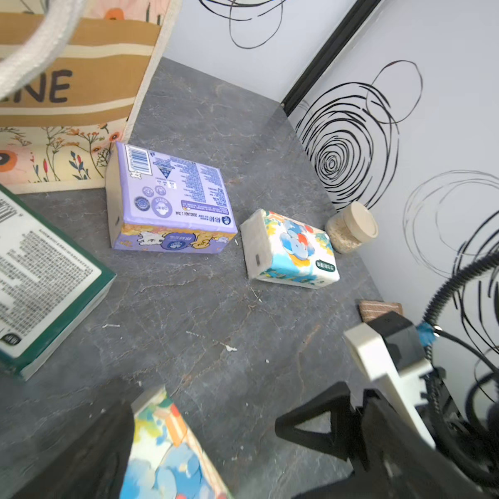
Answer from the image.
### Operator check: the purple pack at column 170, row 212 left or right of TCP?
left

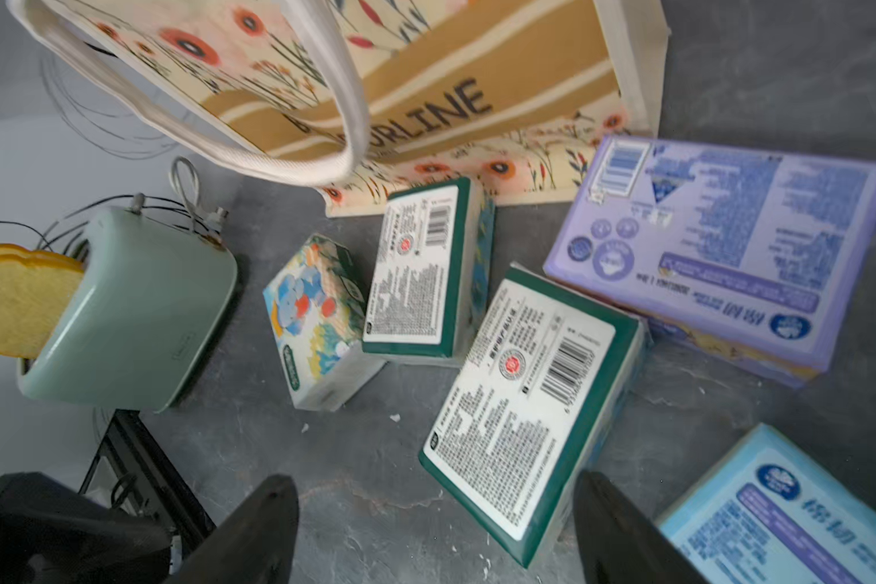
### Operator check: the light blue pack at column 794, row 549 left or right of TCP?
right

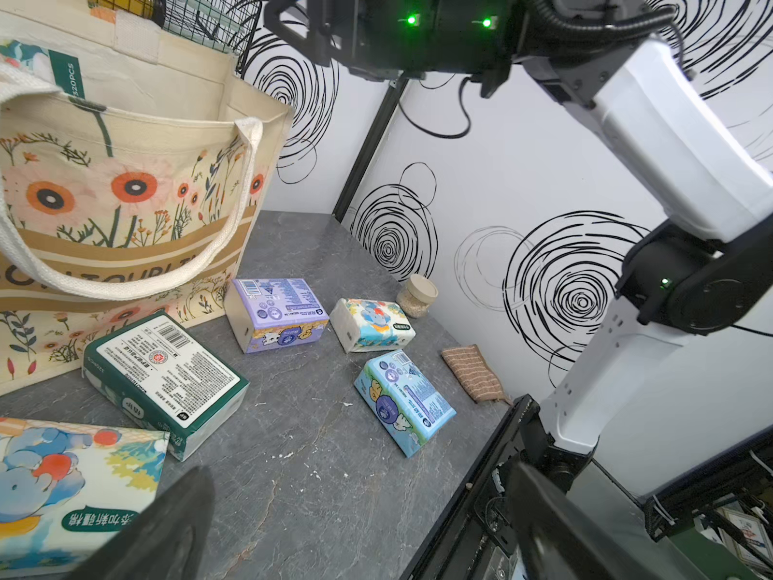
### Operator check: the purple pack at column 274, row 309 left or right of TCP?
left

